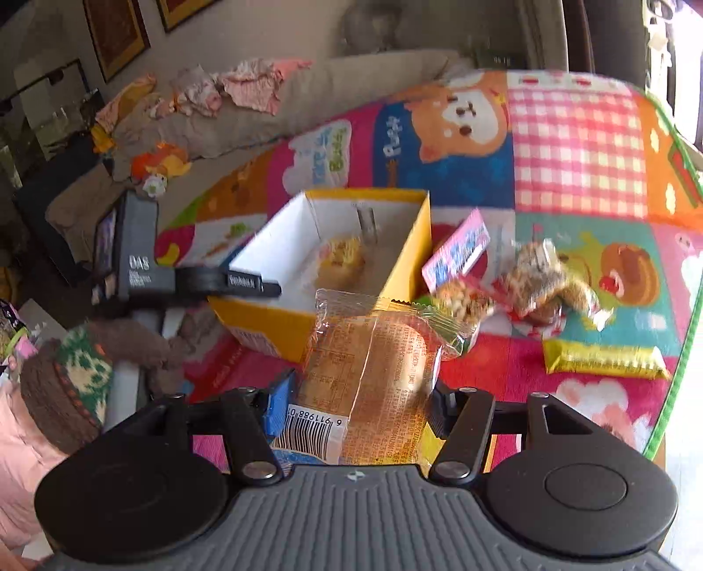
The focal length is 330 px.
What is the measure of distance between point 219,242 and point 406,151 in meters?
0.361

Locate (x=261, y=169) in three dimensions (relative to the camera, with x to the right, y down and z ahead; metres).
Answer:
(-0.172, -0.231, 0.544)

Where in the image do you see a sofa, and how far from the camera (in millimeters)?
[246, 119], 1181 millimeters

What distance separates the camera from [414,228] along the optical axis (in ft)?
0.945

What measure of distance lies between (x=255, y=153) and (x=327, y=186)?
86.5 cm

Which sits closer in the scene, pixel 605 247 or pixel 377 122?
pixel 605 247

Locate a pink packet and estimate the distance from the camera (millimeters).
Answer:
(457,246), 333 millimeters

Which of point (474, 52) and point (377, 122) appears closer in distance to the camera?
point (377, 122)

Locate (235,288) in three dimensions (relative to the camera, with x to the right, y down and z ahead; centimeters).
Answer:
(-9.6, -0.7, 24.8)

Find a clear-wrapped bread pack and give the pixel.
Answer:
(374, 374)

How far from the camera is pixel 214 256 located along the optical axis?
495 millimetres

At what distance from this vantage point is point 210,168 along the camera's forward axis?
1.214m

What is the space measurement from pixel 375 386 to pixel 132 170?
1.914 m

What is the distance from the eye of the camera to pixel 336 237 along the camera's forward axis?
39.3 cm

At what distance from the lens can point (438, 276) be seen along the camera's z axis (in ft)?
1.040

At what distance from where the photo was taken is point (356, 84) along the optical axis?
94.3cm

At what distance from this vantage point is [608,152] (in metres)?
0.302

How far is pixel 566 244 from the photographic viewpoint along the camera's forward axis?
329mm

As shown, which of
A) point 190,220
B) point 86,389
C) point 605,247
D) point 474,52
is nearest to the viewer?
point 86,389

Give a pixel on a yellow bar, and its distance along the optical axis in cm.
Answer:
(602,360), 21.4 cm

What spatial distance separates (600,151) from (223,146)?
147.8cm
